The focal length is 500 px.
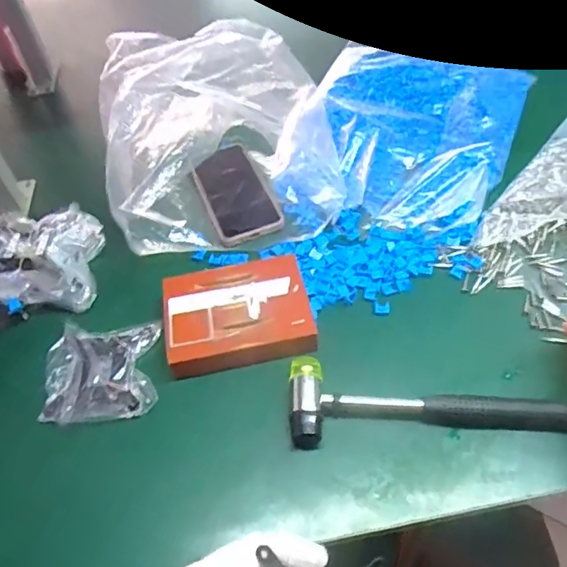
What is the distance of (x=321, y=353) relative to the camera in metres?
0.473

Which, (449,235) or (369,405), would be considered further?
(449,235)

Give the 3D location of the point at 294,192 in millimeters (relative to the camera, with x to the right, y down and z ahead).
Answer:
(13, -111, 603)

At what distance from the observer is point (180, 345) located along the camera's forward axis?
456mm

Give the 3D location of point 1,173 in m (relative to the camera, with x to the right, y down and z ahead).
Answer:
(-0.340, -0.133, 0.599)

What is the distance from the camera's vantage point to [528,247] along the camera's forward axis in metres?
0.535

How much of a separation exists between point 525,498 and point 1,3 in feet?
3.101

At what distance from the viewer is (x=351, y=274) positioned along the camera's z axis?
528 millimetres

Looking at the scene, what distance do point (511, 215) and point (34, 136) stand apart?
0.763 metres

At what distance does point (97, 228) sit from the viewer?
22.40 inches

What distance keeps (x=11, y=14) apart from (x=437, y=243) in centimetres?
74.3

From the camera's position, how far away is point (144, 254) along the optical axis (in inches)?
21.33

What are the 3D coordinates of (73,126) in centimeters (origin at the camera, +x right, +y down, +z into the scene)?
(-36.5, -27.3, 86.4)

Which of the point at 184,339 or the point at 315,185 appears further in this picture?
the point at 315,185

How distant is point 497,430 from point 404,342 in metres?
0.111

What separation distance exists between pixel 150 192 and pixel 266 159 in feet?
0.576

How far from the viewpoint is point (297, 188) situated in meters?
0.605

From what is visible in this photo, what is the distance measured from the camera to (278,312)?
474mm

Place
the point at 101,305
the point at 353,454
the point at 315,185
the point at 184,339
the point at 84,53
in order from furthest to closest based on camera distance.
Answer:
the point at 84,53 > the point at 315,185 > the point at 101,305 > the point at 184,339 > the point at 353,454

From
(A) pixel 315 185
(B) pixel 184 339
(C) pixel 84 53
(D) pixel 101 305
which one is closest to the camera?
(B) pixel 184 339

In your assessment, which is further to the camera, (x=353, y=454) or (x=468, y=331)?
(x=468, y=331)

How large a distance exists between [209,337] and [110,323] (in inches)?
4.89

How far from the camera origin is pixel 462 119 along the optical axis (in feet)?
2.109
